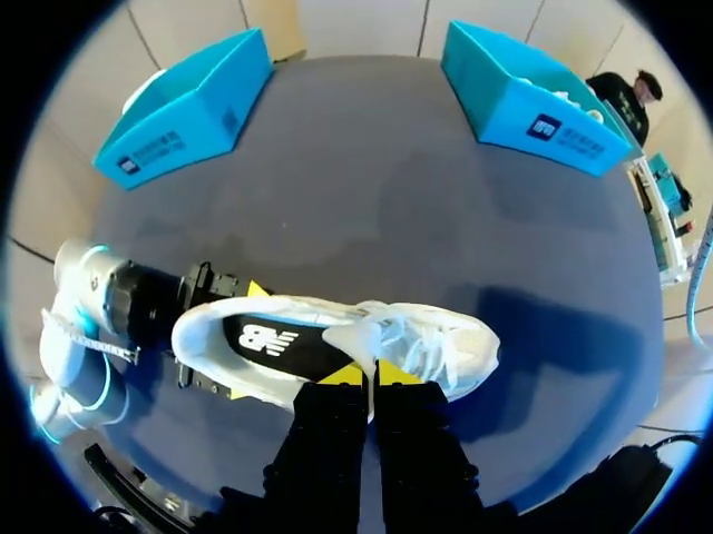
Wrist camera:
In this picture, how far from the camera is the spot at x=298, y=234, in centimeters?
27.0
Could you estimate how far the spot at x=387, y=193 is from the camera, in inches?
11.2
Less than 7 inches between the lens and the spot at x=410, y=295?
no
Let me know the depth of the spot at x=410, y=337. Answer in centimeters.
15.5
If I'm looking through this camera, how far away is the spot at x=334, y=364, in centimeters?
20.2
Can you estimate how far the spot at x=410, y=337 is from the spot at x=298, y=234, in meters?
0.187
